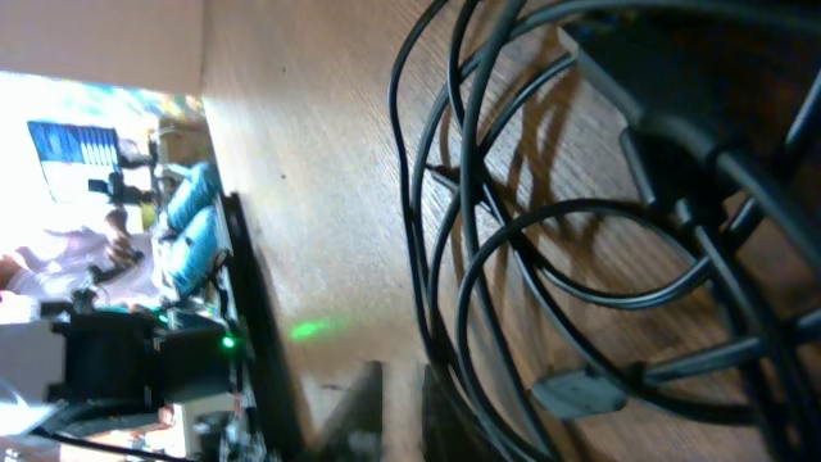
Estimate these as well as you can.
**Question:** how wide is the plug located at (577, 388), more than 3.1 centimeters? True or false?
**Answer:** false

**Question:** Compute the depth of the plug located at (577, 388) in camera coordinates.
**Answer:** I'd estimate 10.5 centimeters.

